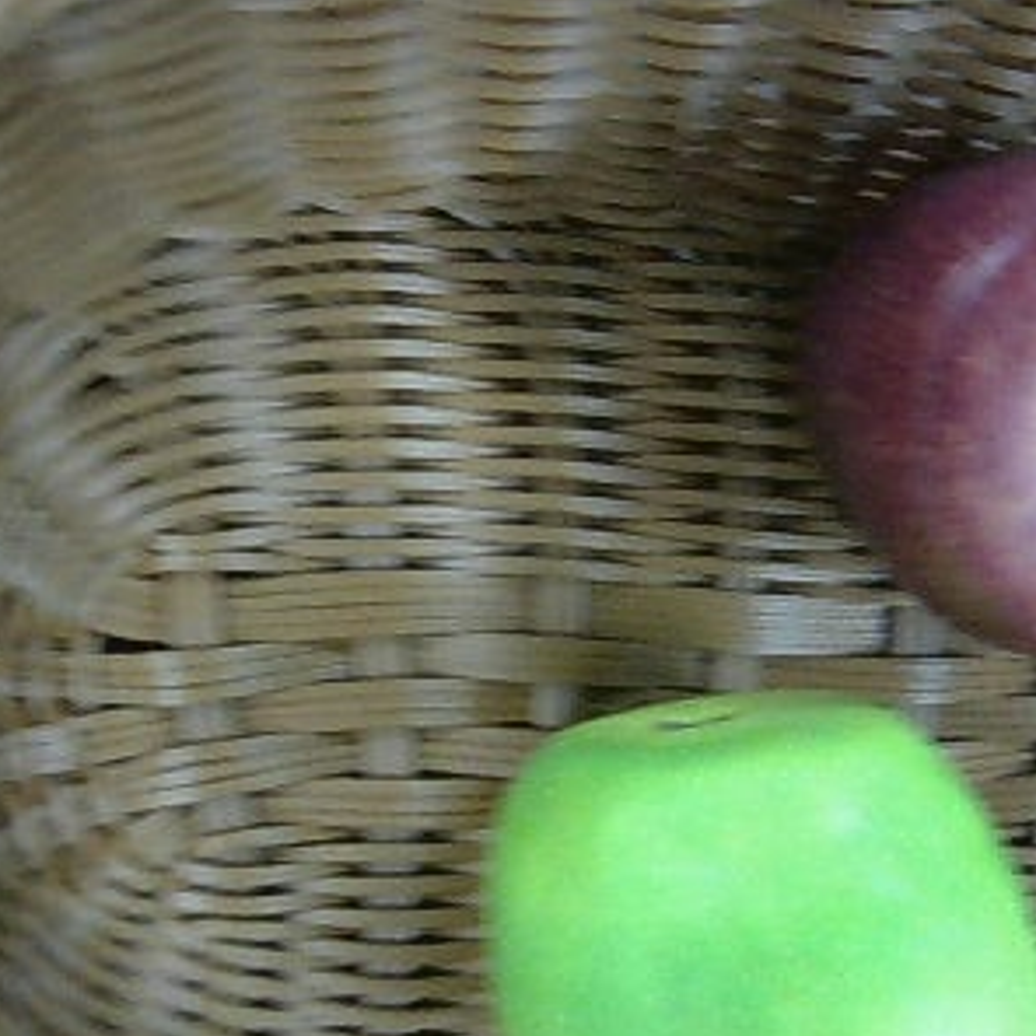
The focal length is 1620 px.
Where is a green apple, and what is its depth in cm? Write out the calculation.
Location: (768, 953)
Opposite edges: (497, 1013), (1030, 916)
Span in the image = √((1030 − 497)² + (1013 − 916)²) = 542 px
Actual span ≈ 7.8 cm
Distance = focal length × actual span / span in the image = 1620 × 7.8 / 542 = 23.3 cm
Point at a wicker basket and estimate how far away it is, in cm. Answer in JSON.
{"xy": [180, 386], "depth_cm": 26.4}
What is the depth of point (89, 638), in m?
0.264
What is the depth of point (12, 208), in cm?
23.3
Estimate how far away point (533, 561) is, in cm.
27.8
